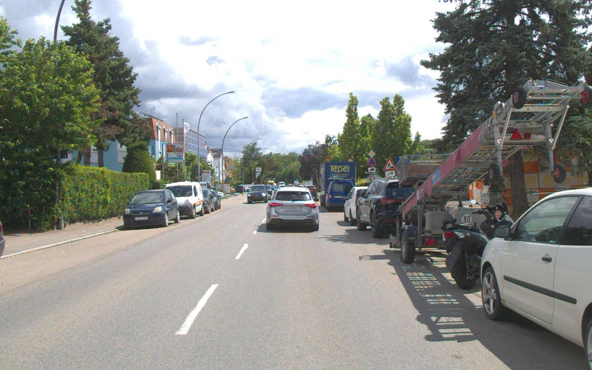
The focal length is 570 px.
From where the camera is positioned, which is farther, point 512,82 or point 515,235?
point 512,82

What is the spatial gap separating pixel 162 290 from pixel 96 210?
57.7 feet

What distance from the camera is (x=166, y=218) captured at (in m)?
22.3

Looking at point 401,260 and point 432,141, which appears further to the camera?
point 432,141

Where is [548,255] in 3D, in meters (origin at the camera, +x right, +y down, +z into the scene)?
(2.31, 0.61, 5.16)

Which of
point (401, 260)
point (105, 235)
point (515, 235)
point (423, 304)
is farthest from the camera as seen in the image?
point (105, 235)

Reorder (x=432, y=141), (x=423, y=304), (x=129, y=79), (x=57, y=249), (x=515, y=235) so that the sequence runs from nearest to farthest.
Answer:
(x=515, y=235)
(x=423, y=304)
(x=57, y=249)
(x=432, y=141)
(x=129, y=79)

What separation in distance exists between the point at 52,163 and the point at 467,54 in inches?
582

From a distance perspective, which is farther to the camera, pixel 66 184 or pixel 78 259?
pixel 66 184

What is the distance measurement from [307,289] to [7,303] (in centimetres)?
414

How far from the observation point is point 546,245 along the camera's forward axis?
5256 millimetres

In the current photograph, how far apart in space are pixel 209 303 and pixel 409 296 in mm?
2788

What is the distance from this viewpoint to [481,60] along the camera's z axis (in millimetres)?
18012

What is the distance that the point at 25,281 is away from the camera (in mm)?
9571

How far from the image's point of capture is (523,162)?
19633 millimetres

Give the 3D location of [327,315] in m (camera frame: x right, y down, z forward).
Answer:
(0.38, 1.49, 6.82)

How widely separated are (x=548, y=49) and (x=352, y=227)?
8574mm

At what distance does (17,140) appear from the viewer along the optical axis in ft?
64.4

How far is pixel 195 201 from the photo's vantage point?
28.1m

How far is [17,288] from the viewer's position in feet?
29.5

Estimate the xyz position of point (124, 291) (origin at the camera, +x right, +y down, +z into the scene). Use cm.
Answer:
(-250, 148, 828)

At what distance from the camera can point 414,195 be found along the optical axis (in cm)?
1260

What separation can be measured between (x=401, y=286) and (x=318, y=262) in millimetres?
2978
